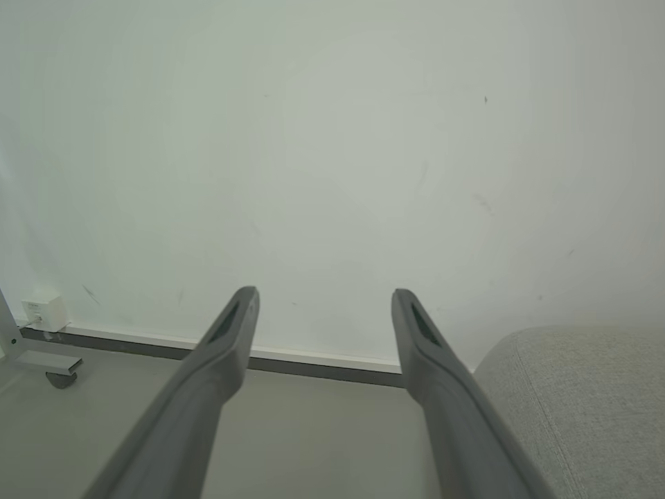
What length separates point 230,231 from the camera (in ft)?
2.273

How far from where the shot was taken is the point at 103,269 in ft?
2.594

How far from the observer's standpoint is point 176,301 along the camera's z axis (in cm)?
78.2

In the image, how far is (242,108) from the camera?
60.4cm

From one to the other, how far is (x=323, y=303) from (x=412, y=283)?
0.192m

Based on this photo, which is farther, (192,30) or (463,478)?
(192,30)

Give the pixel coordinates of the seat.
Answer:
(635,409)

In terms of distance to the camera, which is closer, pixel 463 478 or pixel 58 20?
pixel 463 478

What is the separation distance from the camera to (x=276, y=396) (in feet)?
2.421

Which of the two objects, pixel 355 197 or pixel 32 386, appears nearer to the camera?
pixel 355 197

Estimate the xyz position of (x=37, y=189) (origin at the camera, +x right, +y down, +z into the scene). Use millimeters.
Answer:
(-663, -136, 746)

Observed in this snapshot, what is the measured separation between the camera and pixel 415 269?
64.6cm

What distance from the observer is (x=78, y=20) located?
604 millimetres

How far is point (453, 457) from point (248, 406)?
750 mm

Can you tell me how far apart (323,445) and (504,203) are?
0.553 metres

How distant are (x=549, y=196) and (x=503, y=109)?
0.161 m

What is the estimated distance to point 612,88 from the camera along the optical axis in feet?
1.605

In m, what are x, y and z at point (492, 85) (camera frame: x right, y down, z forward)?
(0.240, -0.245, 0.520)
